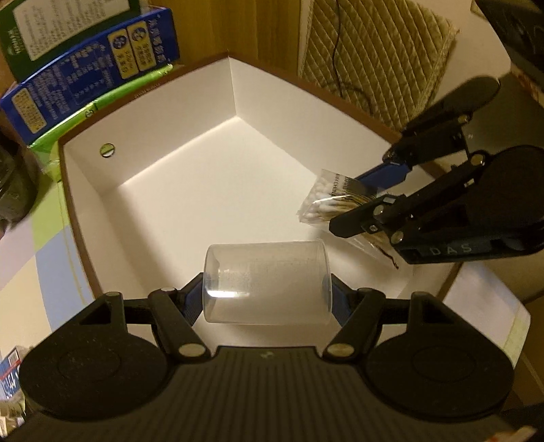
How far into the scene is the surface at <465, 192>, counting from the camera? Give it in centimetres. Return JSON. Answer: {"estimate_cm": 9.0}
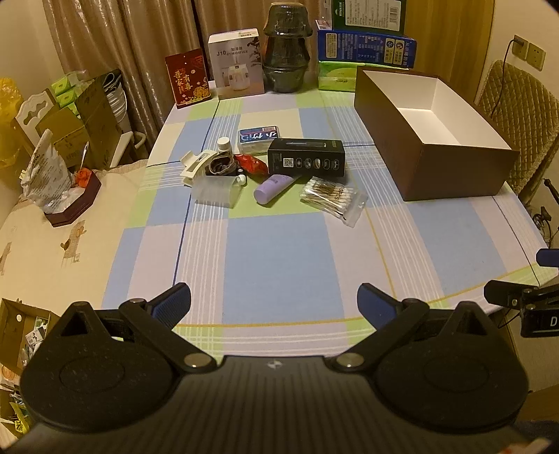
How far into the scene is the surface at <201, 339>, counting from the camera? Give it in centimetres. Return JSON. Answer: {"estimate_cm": 28.4}
